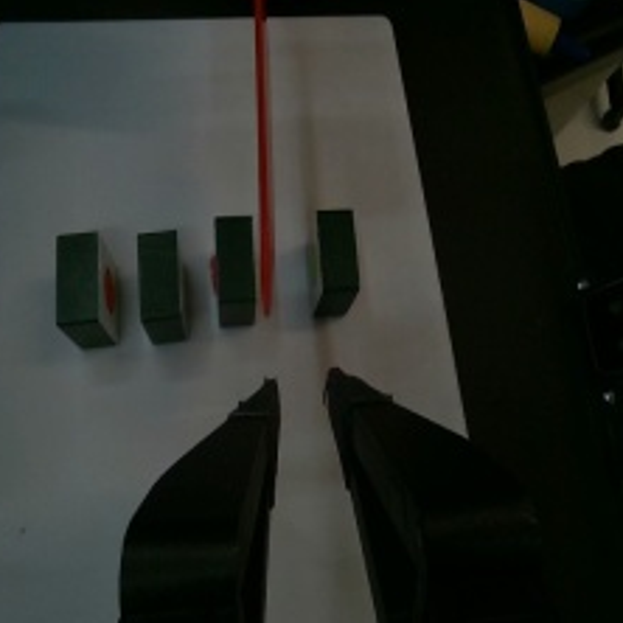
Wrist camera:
Compare the depth of the white board located at 49,498 and the point at 458,321; which is closer to the camera? Tell me briefly.
Answer: The closer one is the white board located at 49,498.
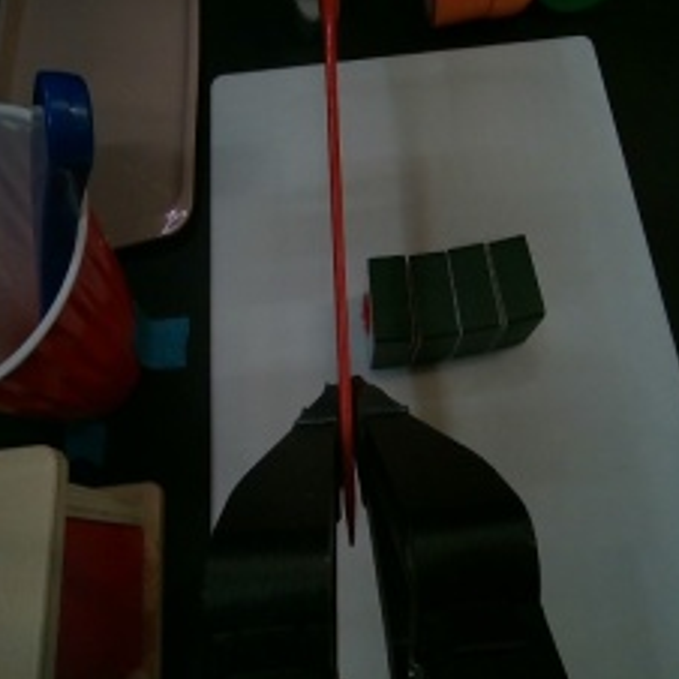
Compare the depth of the white board located at 494,151 and the sushi located at 458,301; which is closer to the camera? Tell me briefly.
Answer: The closer one is the sushi.
